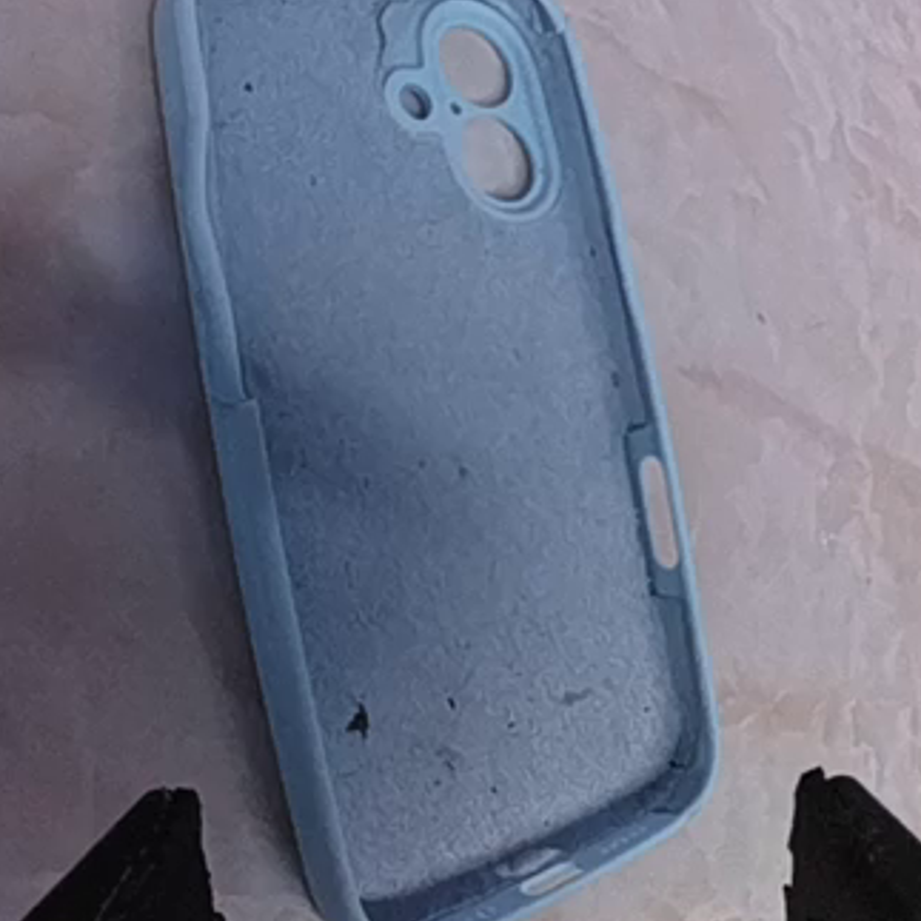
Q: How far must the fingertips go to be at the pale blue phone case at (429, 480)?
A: Around 2.5 inches to the pale blue phone case.
